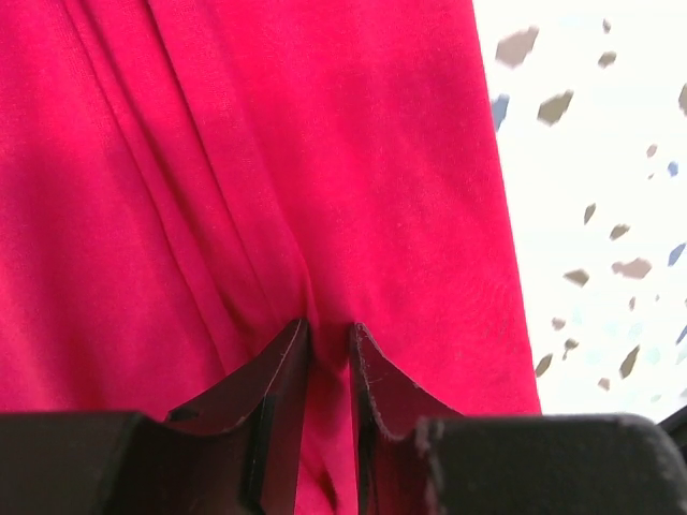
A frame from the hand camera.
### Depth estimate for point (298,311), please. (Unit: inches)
Around 5.6 in

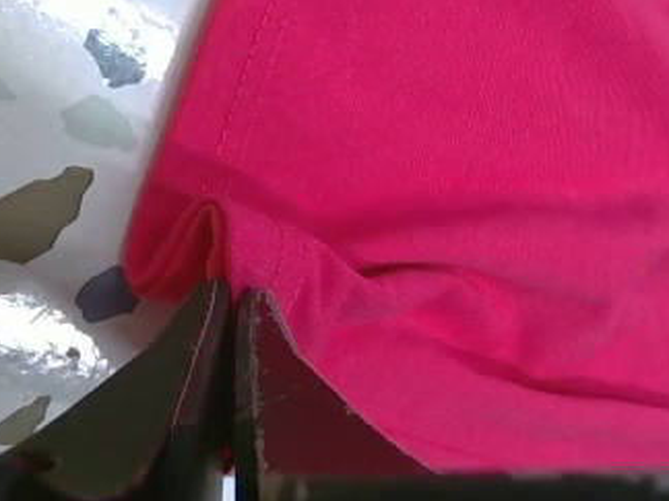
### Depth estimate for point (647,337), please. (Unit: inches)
Around 12.1 in

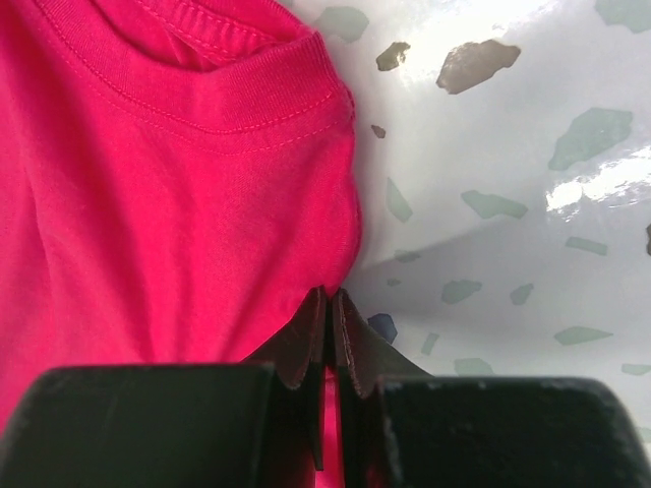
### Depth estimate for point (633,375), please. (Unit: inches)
Around 4.8 in

